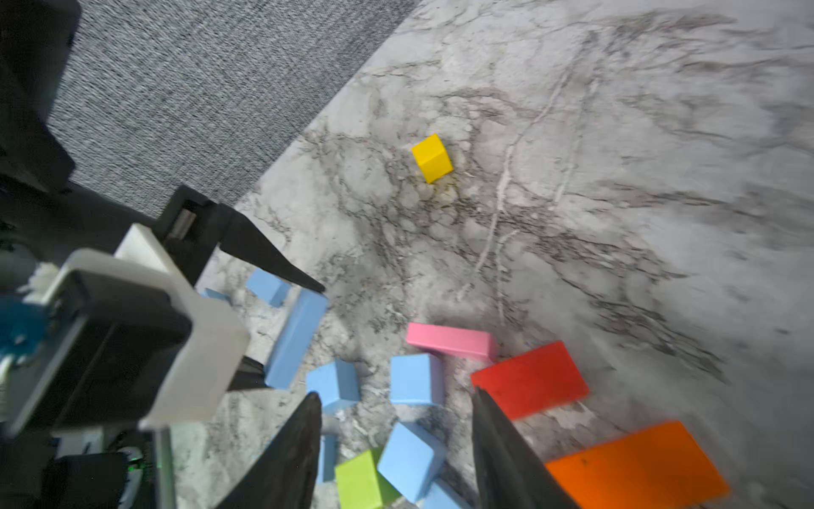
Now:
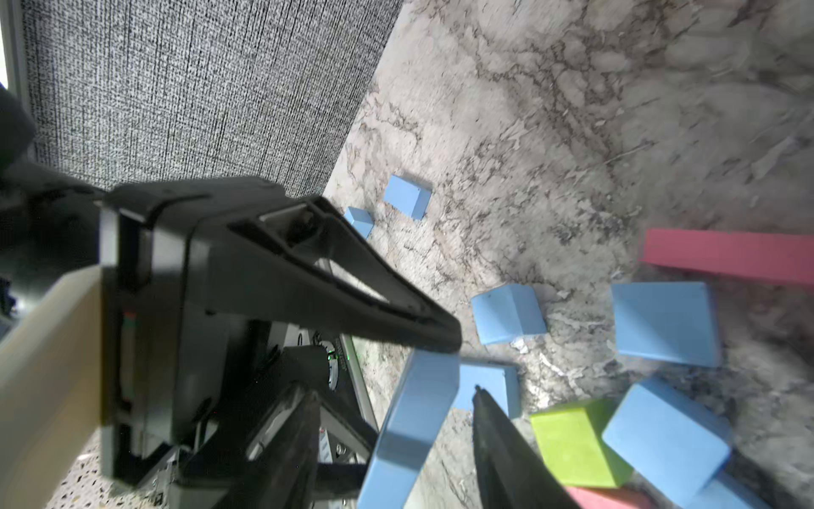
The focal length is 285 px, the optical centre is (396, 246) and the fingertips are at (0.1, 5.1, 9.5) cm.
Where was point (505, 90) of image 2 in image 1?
[354, 223]
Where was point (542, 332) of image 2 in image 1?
[356, 400]
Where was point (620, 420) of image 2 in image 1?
[388, 451]
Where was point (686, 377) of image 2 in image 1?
[429, 420]
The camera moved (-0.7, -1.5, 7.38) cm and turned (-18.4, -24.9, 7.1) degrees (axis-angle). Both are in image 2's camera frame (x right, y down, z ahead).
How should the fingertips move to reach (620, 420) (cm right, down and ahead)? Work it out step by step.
Same point in image 1: (388, 451)
Lens distortion: small
With the camera's turn undone = (388, 451) rotated by (18.4, 24.9, -7.1) degrees = (530, 339)
Shift in x = 530 - 620 = -90 px
Pixels from centre = 530 - 396 = 134 px
Depth = (focal length × move right - pixels from centre × move ahead) / shift = (285 × (-0.7) - 134 × 7.38) / (-90) = (-199.5 - 988.92) / (-90) = -1188.42 / (-90) = 13.2 cm
Right of the camera ≈ 10.4 cm
Down from the camera ≈ 7.5 cm
Offset = (right, down, depth) - fingertips = (10.4, 7.5, 13.2) - (0.1, 5.1, 9.5) = (10.3, 2.4, 3.7) cm
If I closed now, would that point be between the fingertips? no
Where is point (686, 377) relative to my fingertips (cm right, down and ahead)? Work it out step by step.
Same point in image 1: (429, 420)
Lens distortion: small
With the camera's turn undone = (429, 420) rotated by (18.4, 24.9, -7.1) degrees = (574, 315)
Shift in x = 574 - 686 = -112 px
Pixels from centre = 574 - 396 = 178 px
Depth = (focal length × move right - pixels from centre × move ahead) / shift = (285 × (-0.7) - 178 × 7.38) / (-112) = (-199.5 - 1313.64) / (-112) = -1513.14 / (-112) = 13.5 cm
Right of the camera ≈ 13.8 cm
Down from the camera ≈ 5.8 cm
Offset = (right, down, depth) - fingertips = (13.8, 5.8, 13.5) - (0.1, 5.1, 9.5) = (13.7, 0.7, 4.0) cm
If I closed now, would that point be between the fingertips? no
